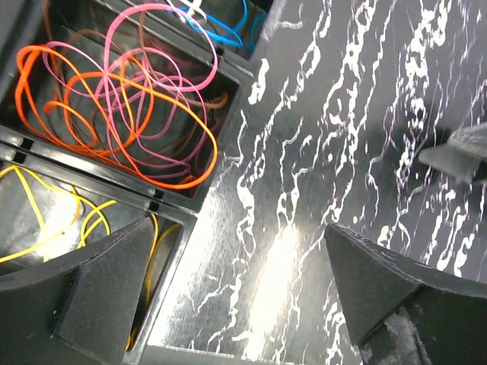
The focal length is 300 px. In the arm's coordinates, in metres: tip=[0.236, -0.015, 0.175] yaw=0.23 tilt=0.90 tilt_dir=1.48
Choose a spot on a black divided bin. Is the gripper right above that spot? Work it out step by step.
Black divided bin: at (70, 17)
Spot straight below the gripper: (199, 207)
Gap right in the picture ≈ -0.095 m
Gap up in the picture ≈ 0.148 m
Picture right, in the arm's axes = (cos(yaw), sin(yaw)) = (cos(0.23), sin(0.23)) = (0.974, 0.228)
Picture up, in the arm's axes = (-sin(yaw), cos(yaw)) = (-0.228, 0.974)
Move = gap right · picture right + gap up · picture up = -0.095 · (0.974, 0.228) + 0.148 · (-0.228, 0.974) = (-0.126, 0.122) m
Target = tip + move = (0.236, -0.015) + (-0.126, 0.122) = (0.110, 0.107) m
Length of the move = √((-0.126)² + 0.122²) = 0.175 m
Lined up (within 0.02 m)? 0.175 ≥ 0.02, so no
